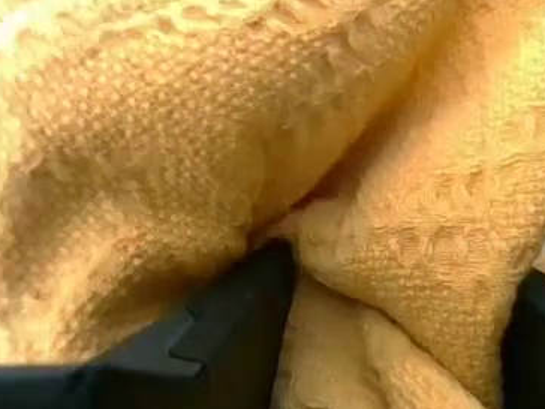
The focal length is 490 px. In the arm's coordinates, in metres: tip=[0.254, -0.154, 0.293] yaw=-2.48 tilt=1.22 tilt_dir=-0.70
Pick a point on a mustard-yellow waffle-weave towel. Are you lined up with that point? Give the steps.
Mustard-yellow waffle-weave towel: pixel (342, 156)
Spot straight below the gripper: (372, 267)
Error right in the image: about 0.008 m, ignoring height (the point only appears left of the landing spot because of the viewpoint)
Error up in the image: about 0.005 m
Image right, in the arm's axes = (cos(yaw), sin(yaw)) = (cos(-2.48), sin(-2.48)) = (-0.789, -0.614)
Image up, in the arm's axes = (-sin(yaw), cos(yaw)) = (0.614, -0.789)
Move = error right * image right + error up * image up = 0.008 * (-0.789, -0.614) + 0.005 * (0.614, -0.789) = (-0.003, -0.009) m
New position = tip + move = (0.254, -0.154) + (-0.003, -0.009) = (0.251, -0.163) m
Length of the move = sqrt((-0.003)^2 + (-0.009)^2) = 0.009 m
Lined up (within 0.02 m)? 0.009 < 0.02, so yes
